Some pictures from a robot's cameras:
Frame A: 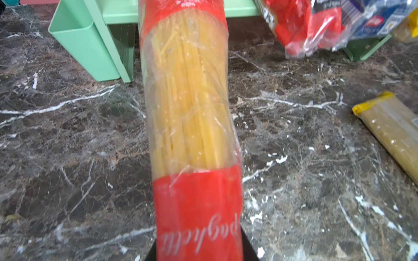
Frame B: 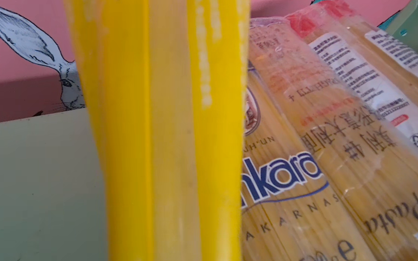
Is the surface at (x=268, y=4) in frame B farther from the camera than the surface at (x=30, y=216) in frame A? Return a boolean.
true
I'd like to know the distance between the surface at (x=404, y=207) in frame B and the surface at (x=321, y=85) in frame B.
3.5 inches
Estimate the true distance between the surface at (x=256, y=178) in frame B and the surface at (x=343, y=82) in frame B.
4.5 inches
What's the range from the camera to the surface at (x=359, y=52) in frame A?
14.3 inches
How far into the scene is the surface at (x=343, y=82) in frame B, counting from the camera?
8.4 inches
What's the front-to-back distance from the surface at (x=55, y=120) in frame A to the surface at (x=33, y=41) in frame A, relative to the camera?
2.7 inches
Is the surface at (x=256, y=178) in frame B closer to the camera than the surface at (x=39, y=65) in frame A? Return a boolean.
true
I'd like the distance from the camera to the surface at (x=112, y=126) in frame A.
10.5 inches
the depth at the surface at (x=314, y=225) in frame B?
5.9 inches
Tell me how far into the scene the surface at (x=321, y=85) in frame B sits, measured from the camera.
8.0 inches
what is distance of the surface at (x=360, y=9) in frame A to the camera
7.1 inches
